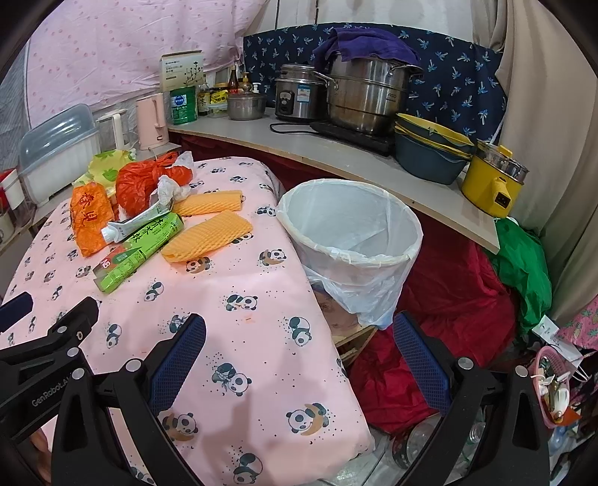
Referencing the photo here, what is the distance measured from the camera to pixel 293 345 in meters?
0.217

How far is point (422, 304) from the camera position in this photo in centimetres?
64.8

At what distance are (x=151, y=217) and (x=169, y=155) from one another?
13.8 centimetres

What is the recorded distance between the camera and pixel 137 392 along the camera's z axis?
50 millimetres

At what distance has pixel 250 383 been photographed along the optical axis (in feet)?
0.601

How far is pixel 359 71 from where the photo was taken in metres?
0.512

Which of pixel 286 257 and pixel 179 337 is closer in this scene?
pixel 179 337

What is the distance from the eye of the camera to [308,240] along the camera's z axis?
318mm

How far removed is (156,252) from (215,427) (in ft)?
0.850

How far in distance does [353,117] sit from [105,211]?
0.703 metres

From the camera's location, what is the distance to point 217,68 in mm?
1023

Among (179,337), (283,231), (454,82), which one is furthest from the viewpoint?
(454,82)

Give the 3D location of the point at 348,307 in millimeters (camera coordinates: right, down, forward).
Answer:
(72, 84, 335)

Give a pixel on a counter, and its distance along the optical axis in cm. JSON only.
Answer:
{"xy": [336, 157], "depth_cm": 55.5}

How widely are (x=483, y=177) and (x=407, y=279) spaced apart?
0.375 metres

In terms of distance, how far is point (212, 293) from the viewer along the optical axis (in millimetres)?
258

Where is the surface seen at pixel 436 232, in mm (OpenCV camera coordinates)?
(347, -48, 519)

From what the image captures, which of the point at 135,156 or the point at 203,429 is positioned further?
the point at 135,156

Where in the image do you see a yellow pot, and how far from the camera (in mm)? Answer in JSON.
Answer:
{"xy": [493, 183], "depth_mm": 388}

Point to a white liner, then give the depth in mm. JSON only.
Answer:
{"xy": [351, 231], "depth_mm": 537}
